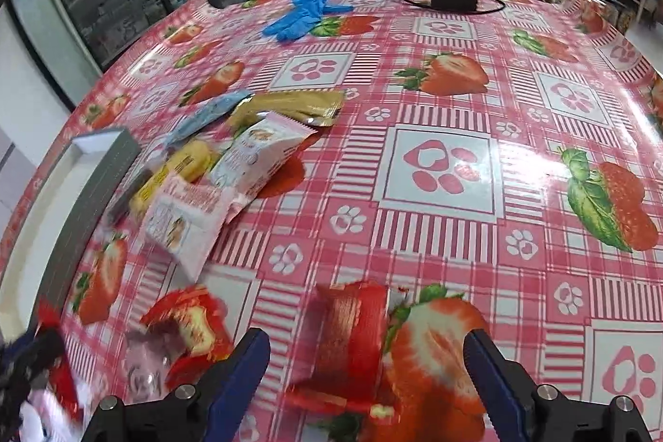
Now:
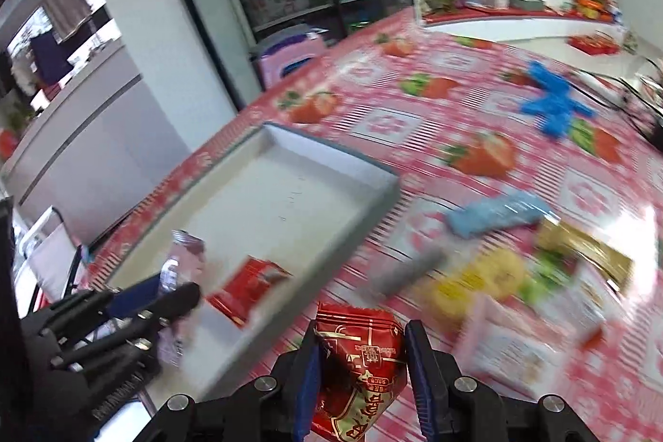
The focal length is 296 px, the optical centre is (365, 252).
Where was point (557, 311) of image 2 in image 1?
[225, 167]
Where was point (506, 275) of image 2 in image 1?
[186, 160]
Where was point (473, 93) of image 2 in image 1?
[230, 42]
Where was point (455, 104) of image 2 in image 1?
[210, 57]
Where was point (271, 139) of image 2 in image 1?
[80, 150]
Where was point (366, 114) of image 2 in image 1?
[142, 98]
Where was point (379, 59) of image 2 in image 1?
[167, 50]
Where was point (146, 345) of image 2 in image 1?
moved
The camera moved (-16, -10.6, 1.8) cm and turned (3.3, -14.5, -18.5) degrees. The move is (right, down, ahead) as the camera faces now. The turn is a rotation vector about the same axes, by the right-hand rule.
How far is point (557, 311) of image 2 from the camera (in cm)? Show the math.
In image 1: (225, 167)
Lens distortion: too large to triangulate
Depth by eye ≈ 17.2 cm
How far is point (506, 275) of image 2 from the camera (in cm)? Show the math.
In image 1: (186, 160)
Lens distortion: too large to triangulate
Depth by eye ≈ 19.7 cm
